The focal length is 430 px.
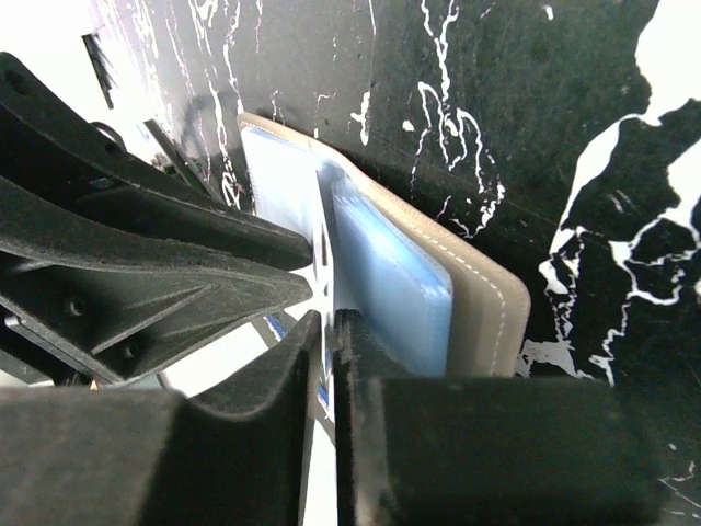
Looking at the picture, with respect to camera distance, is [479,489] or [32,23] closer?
[479,489]

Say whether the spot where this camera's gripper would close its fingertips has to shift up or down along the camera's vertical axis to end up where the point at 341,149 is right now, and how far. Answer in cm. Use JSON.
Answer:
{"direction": "up", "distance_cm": 5.6}

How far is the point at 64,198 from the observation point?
149mm

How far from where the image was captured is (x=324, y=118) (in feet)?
0.47

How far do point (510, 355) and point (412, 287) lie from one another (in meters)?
0.03

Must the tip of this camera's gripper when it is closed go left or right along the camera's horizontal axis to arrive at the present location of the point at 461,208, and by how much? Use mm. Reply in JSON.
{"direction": "right", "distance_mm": 35}

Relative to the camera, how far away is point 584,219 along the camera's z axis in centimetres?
8.0

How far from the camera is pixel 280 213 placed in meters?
0.19

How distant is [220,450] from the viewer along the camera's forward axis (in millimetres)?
44

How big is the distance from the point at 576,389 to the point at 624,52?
0.185ft

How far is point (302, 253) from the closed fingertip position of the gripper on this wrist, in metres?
0.04

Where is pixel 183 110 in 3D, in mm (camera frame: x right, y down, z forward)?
(-114, -107, 292)

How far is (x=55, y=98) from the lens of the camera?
0.14 m

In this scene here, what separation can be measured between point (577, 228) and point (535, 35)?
36mm

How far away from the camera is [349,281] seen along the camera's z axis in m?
0.15

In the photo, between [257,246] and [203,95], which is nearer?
[257,246]

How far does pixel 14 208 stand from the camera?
0.11 m

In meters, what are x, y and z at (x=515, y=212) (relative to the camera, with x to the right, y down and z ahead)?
(0.036, -0.012, 0.093)

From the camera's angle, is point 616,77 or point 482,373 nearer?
point 616,77

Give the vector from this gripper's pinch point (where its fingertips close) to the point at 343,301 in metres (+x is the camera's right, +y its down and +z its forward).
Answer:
(0.005, -0.004, 0.008)

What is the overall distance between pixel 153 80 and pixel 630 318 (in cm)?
35.8

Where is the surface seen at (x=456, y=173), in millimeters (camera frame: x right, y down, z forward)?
(25, -22, 104)

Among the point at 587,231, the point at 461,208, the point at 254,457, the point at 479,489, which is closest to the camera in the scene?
the point at 479,489

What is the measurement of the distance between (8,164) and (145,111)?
0.32 m

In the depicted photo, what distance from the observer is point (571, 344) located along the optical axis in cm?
9.5

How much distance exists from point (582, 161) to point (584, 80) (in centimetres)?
1.4

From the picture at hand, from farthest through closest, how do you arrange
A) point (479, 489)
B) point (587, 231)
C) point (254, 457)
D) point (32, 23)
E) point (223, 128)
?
point (32, 23)
point (223, 128)
point (587, 231)
point (254, 457)
point (479, 489)
